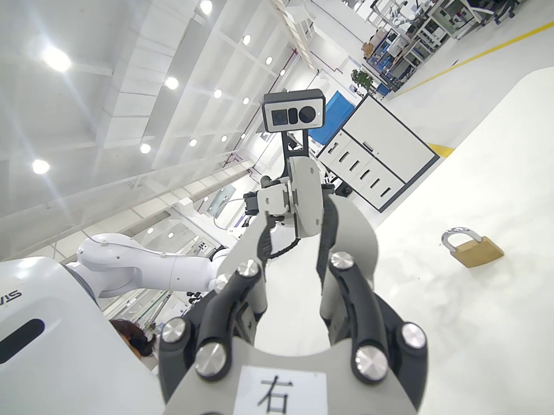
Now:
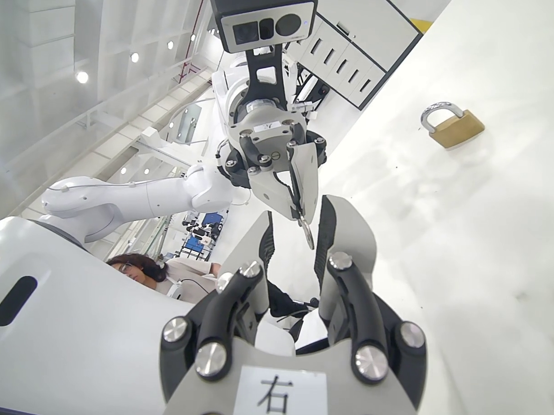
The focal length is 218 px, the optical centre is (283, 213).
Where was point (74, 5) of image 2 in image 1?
[156, 95]
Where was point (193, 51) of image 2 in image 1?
[241, 146]
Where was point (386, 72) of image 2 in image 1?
[405, 183]
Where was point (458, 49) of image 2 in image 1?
[472, 180]
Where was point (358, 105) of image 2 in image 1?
[378, 208]
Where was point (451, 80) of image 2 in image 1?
[467, 205]
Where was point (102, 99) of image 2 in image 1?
[155, 168]
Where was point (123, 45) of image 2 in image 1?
[186, 132]
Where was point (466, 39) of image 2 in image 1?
[479, 172]
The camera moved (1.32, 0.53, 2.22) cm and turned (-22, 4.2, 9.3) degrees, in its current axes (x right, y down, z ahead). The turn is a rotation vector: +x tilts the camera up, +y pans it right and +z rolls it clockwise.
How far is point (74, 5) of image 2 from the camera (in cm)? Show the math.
Same point in image 1: (156, 95)
Lens distortion: too large to triangulate
Depth ≈ 251.2 cm
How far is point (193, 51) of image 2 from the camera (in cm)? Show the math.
Same point in image 1: (241, 146)
Lens distortion: too large to triangulate
Depth ≈ 523.7 cm
